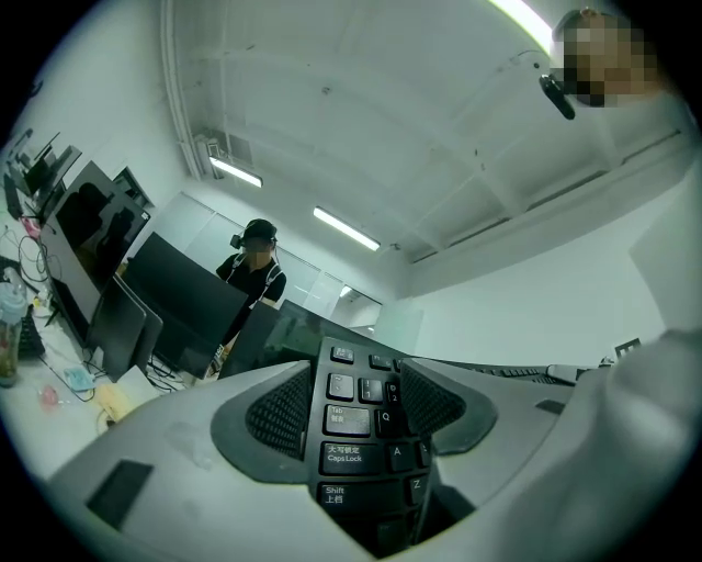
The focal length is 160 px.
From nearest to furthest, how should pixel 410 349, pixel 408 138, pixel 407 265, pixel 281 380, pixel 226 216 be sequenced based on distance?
pixel 281 380, pixel 408 138, pixel 410 349, pixel 226 216, pixel 407 265

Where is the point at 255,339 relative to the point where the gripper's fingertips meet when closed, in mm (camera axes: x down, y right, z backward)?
(151, -339, -385)

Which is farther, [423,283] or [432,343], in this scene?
[423,283]

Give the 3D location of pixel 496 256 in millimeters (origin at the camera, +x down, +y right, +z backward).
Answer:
(-315, 1952, -1834)

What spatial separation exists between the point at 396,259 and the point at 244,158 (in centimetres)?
403.1

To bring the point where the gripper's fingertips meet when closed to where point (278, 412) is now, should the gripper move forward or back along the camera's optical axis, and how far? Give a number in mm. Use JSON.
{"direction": "back", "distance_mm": 55}

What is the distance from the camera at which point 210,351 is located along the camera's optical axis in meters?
0.444

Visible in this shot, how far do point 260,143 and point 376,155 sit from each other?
1926mm

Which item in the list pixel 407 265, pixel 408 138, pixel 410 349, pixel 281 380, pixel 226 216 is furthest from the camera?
pixel 407 265

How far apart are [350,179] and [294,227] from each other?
4.450 feet

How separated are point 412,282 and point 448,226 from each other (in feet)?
4.476

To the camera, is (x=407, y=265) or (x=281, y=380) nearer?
(x=281, y=380)

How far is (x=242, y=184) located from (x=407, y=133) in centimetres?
318.1

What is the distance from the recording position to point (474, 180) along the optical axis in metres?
1.725

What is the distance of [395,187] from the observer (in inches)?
93.90

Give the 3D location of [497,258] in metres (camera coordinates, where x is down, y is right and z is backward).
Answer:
(-0.281, 1.941, -1.805)

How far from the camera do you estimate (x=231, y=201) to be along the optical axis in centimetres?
263.7

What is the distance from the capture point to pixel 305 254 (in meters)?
2.940

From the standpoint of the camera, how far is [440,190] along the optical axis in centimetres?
209.4

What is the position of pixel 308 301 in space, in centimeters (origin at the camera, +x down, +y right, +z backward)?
(37.5, -75.4, -275.9)

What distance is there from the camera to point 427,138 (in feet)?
5.053

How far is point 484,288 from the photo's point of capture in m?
1.678

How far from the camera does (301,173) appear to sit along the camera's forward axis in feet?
8.890

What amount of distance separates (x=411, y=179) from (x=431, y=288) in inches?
72.38

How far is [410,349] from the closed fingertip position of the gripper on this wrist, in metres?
2.474

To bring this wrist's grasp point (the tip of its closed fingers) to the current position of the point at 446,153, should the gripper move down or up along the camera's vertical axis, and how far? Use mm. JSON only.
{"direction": "up", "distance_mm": 1609}

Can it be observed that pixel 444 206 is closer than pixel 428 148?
No
